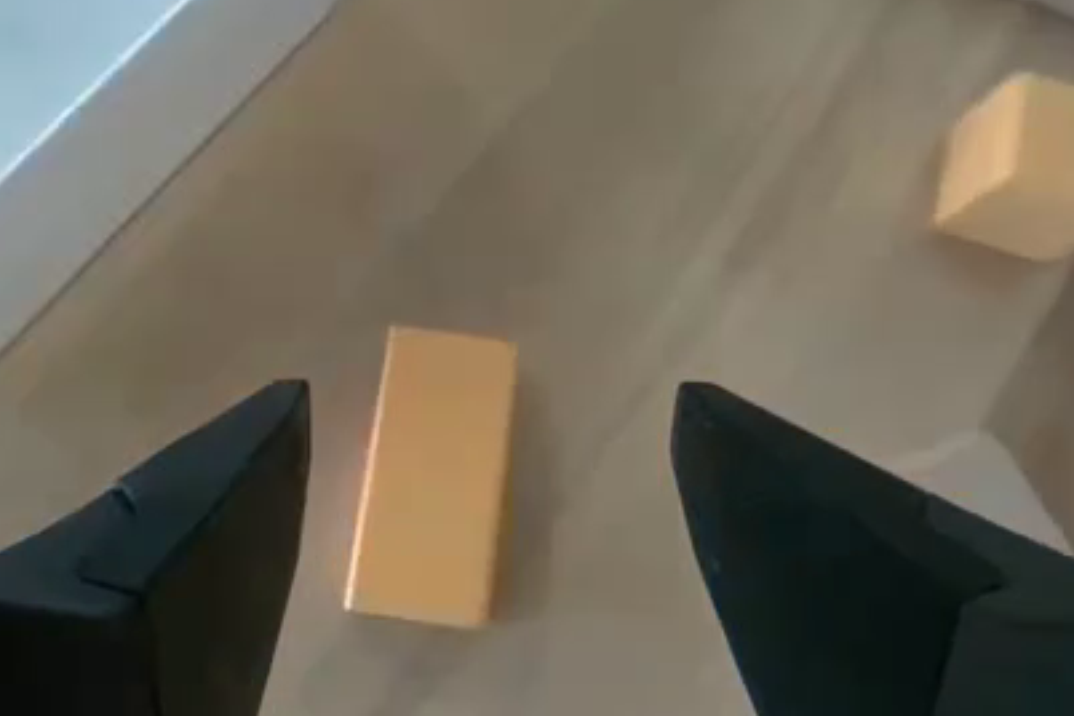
Operator: Is the orange block at (426, 551) small enough across to fit a 1 cm opening?
Robot: no
Operator: What's the span of the orange block at (426, 551) along its longest direction in centimeters? No need to be exact. Answer in a sentence.
Robot: At its longest, the orange block at (426, 551) measures roughly 6 cm.
